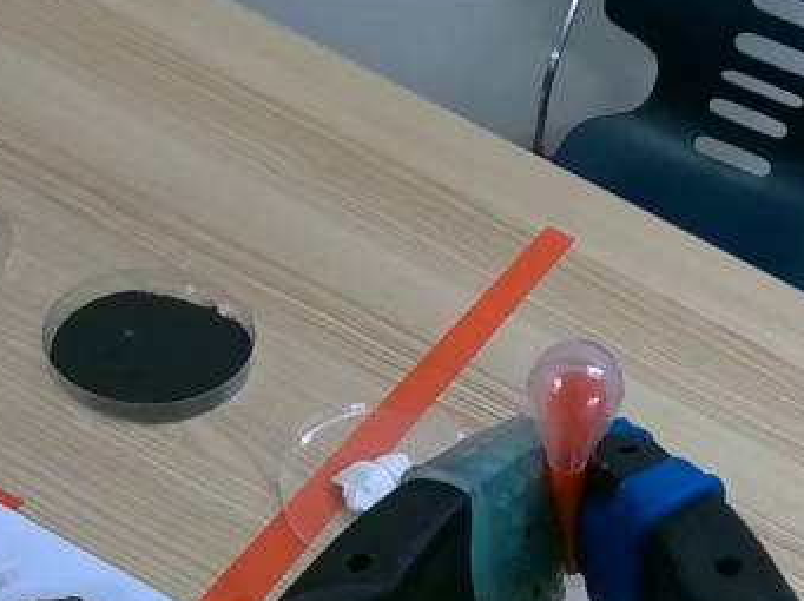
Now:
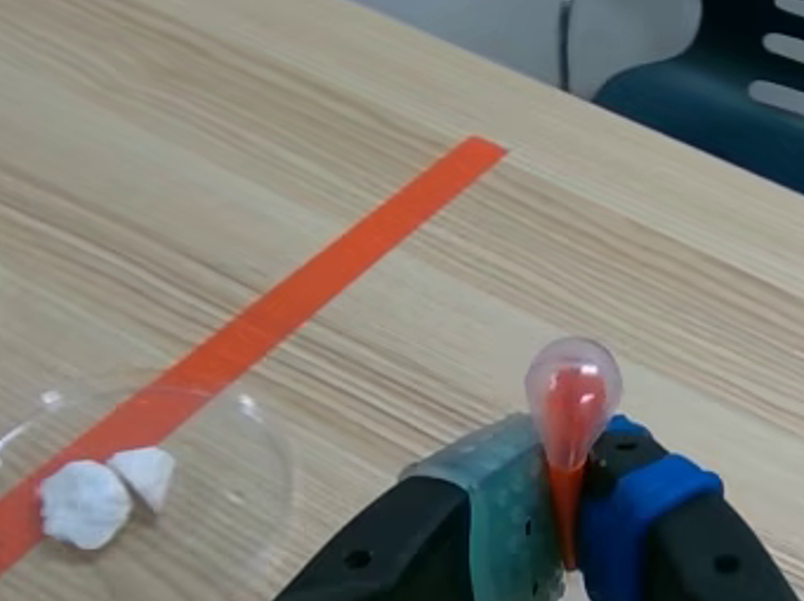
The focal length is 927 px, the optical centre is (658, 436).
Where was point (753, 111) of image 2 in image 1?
[698, 163]
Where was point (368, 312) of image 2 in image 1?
[503, 361]
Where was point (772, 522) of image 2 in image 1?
[772, 509]
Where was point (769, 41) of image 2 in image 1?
[714, 104]
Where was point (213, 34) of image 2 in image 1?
[350, 135]
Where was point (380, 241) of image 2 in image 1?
[501, 308]
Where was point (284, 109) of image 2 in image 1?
[414, 201]
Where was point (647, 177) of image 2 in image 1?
[671, 263]
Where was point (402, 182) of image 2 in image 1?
[506, 263]
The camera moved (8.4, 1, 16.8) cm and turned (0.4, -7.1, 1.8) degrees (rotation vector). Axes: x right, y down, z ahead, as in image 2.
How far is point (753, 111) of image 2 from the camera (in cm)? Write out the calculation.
Same point in image 1: (698, 163)
Lens distortion: small
Without the rotation = (698, 163) rotated by (-0.4, 7.1, -1.8) degrees = (805, 164)
Shift in y = 164 - 111 = 53 px
Pixels from centre = 164 - 436 = -272 px
Depth = (focal length * move down - pixels from centre * move ahead) / shift = (927 * 1 - (-272) * 16.8) / 53 = (927 - (-4569.6)) / 53 = 5496.6 / 53 = 103.7 cm
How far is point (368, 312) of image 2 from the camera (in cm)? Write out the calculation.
Same point in image 1: (503, 361)
Lens distortion: small
Without the rotation = (503, 361) rotated by (-0.4, 7.1, -1.8) degrees = (617, 371)
Shift in x = 617 - 368 = 249 px
Pixels from centre = 617 - 658 = -41 px
Depth = (focal length * move right - pixels from centre * move ahead) / shift = (927 * 8.4 - (-41) * 16.8) / 249 = (7786.8 - (-688.8)) / 249 = 8475.6 / 249 = 34.0 cm
